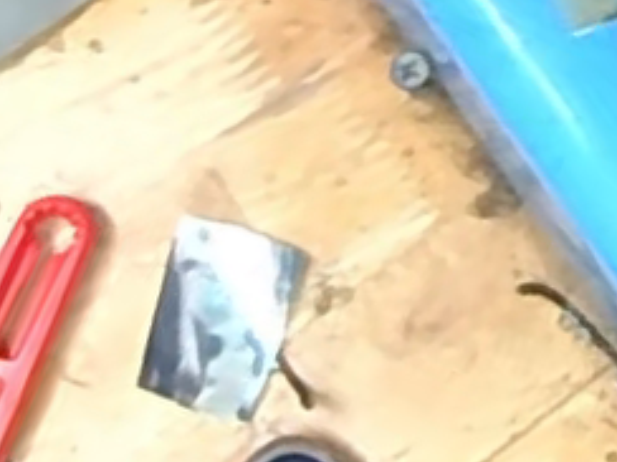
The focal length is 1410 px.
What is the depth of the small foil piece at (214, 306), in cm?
31.2
